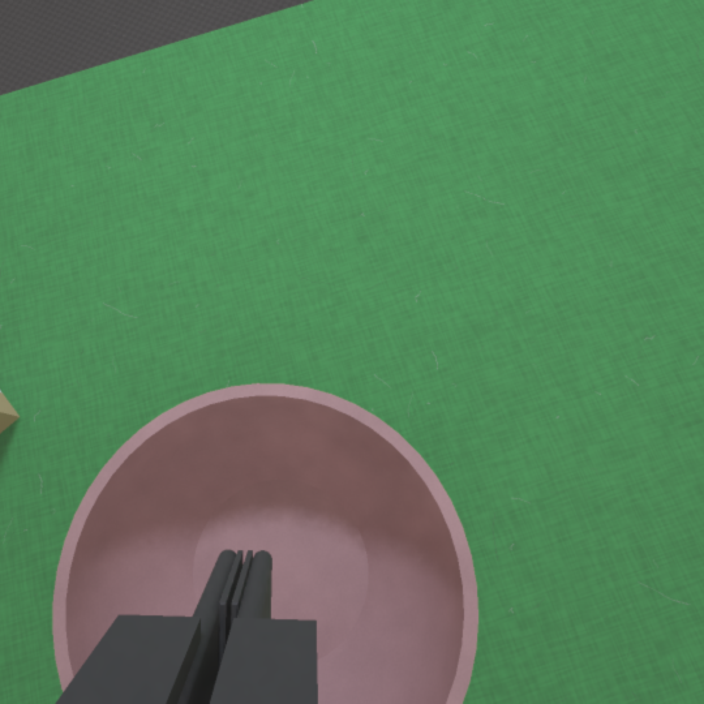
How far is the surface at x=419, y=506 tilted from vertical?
about 18 degrees

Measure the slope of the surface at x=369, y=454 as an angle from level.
about 66 degrees

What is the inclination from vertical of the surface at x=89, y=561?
about 8 degrees

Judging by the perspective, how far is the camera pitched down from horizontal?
about 75 degrees

